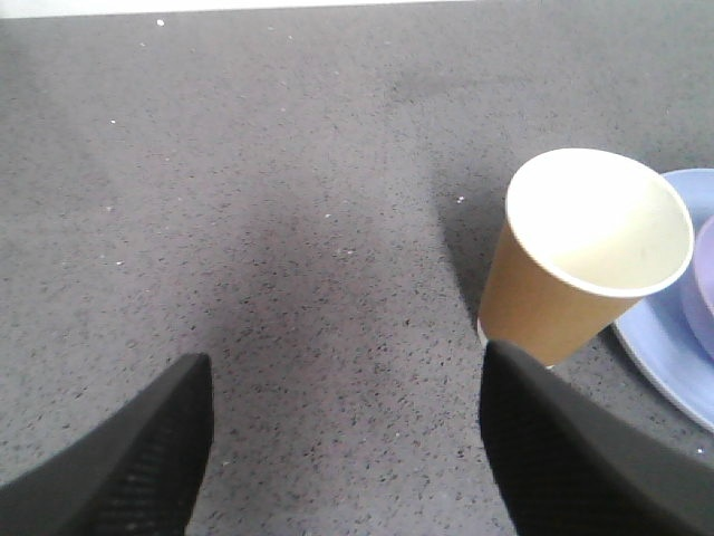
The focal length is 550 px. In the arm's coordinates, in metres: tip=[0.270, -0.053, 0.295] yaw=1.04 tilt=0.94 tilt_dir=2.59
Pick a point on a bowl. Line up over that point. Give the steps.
Bowl: at (697, 281)
Where the gripper would land: (324, 508)
Gap right in the picture ≈ 0.219 m
Gap up in the picture ≈ 0.117 m
Picture right, in the arm's axes = (cos(yaw), sin(yaw)) = (cos(1.04), sin(1.04)) = (0.506, 0.862)
Picture up, in the arm's axes = (-sin(yaw), cos(yaw)) = (-0.862, 0.506)
Move = gap right · picture right + gap up · picture up = 0.219 · (0.506, 0.862) + 0.117 · (-0.862, 0.506) = (0.010, 0.248) m
New position = tip + move = (0.270, -0.053) + (0.010, 0.248) = (0.280, 0.195) m
Distance to move = √(0.010² + 0.248²) = 0.248 m
Lined up before moving (within 0.02 m)? 0.248 ≥ 0.02, so no
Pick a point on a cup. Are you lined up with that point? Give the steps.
Cup: at (598, 233)
Where the gripper would land: (324, 508)
Gap right in the picture ≈ 0.149 m
Gap up in the picture ≈ 0.131 m
Picture right, in the arm's axes = (cos(yaw), sin(yaw)) = (cos(1.04), sin(1.04)) = (0.506, 0.862)
Picture up, in the arm's axes = (-sin(yaw), cos(yaw)) = (-0.862, 0.506)
Move = gap right · picture right + gap up · picture up = 0.149 · (0.506, 0.862) + 0.131 · (-0.862, 0.506) = (-0.038, 0.195) m
New position = tip + move = (0.270, -0.053) + (-0.038, 0.195) = (0.232, 0.142) m
Distance to move = √((-0.038)² + 0.195²) = 0.199 m
Lined up (within 0.02 m)? 0.199 ≥ 0.02, so no
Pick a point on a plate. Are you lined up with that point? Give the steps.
Plate: at (653, 329)
Where the gripper would land: (324, 508)
Gap right in the picture ≈ 0.211 m
Gap up in the picture ≈ 0.104 m
Picture right, in the arm's axes = (cos(yaw), sin(yaw)) = (cos(1.04), sin(1.04)) = (0.506, 0.862)
Picture up, in the arm's axes = (-sin(yaw), cos(yaw)) = (-0.862, 0.506)
Move = gap right · picture right + gap up · picture up = 0.211 · (0.506, 0.862) + 0.104 · (-0.862, 0.506) = (0.017, 0.235) m
New position = tip + move = (0.270, -0.053) + (0.017, 0.235) = (0.287, 0.182) m
Distance to move = √(0.017² + 0.235²) = 0.236 m
Lined up (within 0.02 m)? 0.236 ≥ 0.02, so no
